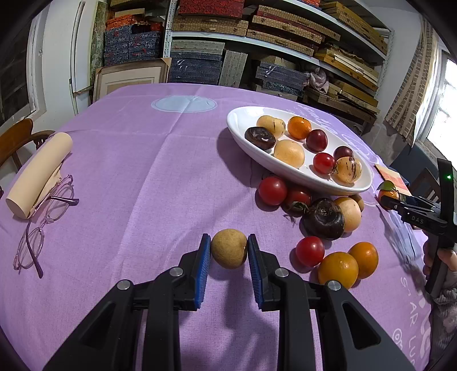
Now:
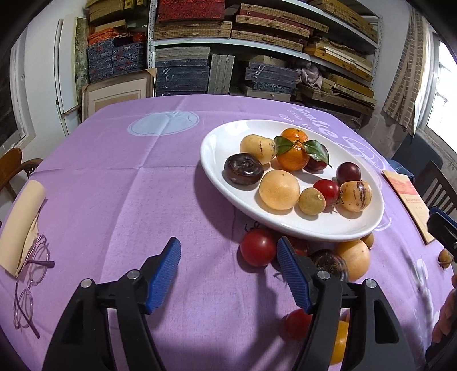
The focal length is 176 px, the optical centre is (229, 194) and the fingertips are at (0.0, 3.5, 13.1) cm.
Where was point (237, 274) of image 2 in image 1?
[254, 211]
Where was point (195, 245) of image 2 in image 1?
[221, 189]
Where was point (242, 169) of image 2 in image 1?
[260, 136]
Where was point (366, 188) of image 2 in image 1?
[356, 162]
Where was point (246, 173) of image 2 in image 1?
[263, 140]
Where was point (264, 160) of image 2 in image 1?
[276, 134]
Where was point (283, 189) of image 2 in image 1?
[292, 152]
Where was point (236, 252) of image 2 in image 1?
[254, 194]
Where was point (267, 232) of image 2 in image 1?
[280, 180]
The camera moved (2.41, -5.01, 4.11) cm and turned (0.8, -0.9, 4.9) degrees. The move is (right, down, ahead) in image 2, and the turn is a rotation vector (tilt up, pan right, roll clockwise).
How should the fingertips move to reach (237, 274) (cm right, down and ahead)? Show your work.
In image 1: (254, 211)
Lens distortion: too large to triangulate
Depth by eye: about 13.8 cm
Right of the camera: about 0.6 cm
Down from the camera: about 6.8 cm
Offset = (right, down, depth) - fingertips = (0.6, 6.8, 13.8) - (0.0, 3.5, 13.1) = (0.6, 3.3, 0.7) cm
If I closed now, would that point be between the fingertips? no
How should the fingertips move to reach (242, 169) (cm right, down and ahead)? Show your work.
In image 1: (260, 136)
Lens distortion: too large to triangulate
Depth by eye: about 18.4 cm
Right of the camera = (x - centre x) * depth / focal length = (242 - 229) * 18.4 / 176 = 1.4 cm
Down from the camera = (y - centre y) * depth / focal length = (169 - 194) * 18.4 / 176 = -2.6 cm
Offset = (right, down, depth) - fingertips = (1.4, -2.6, 18.4) - (0.0, 3.5, 13.1) = (1.4, -6.1, 5.3) cm
If I closed now, would that point be between the fingertips? no
